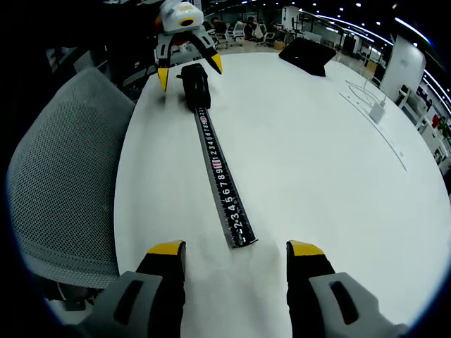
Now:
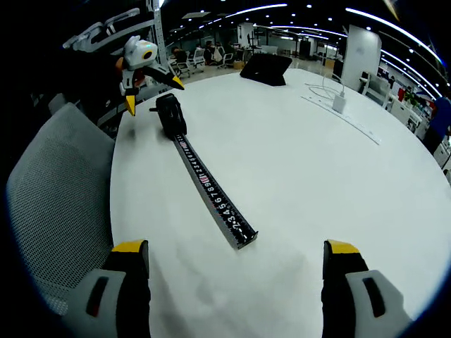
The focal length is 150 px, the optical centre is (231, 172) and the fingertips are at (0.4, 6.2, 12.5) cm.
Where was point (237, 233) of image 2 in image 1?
[237, 234]
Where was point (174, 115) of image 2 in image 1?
[198, 87]
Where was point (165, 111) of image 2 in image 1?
[189, 82]
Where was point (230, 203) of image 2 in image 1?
[238, 198]
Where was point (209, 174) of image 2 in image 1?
[223, 159]
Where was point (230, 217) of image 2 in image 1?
[234, 214]
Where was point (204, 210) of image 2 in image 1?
[209, 198]
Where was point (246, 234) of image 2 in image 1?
[245, 237]
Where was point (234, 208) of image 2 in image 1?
[240, 205]
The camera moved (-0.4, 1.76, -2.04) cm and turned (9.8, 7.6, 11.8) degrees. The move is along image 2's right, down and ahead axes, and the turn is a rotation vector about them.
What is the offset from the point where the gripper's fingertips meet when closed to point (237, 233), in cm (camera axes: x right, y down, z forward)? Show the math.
Match in image 1: (237, 234)
Lens distortion: small
Without the rotation = (237, 234) rotated by (-9.8, -7.6, -11.8) degrees = (233, 266)
Shift in y = 266 - 233 = 33 px
Pixels from centre = 266 - 172 = 94 px
Depth = (focal length * move down - pixels from centre * move ahead) / shift = (150 * 1.76 - 94 * (-2.04)) / 33 = (264 - (-191.76)) / 33 = 455.76 / 33 = 13.8 cm
Right of the camera: about 0.6 cm
Down from the camera: about 6.0 cm
From the fingertips = (right, down, depth) - fingertips = (0.6, 6.0, 13.8) - (0.4, 6.2, 12.5) = (0.2, -0.2, 1.3) cm
If I closed now, would that point be between the fingertips? maybe
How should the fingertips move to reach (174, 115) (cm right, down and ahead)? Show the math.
Match in image 1: (198, 87)
Lens distortion: too large to triangulate
Depth: about 26.0 cm
Right of the camera: about -11.0 cm
Down from the camera: about -11.0 cm
From the fingertips = (right, down, depth) - fingertips = (-11.0, -11.0, 26.0) - (0.4, 6.2, 12.5) = (-11.4, -17.2, 13.5) cm
If I closed now, would that point be between the fingertips? no
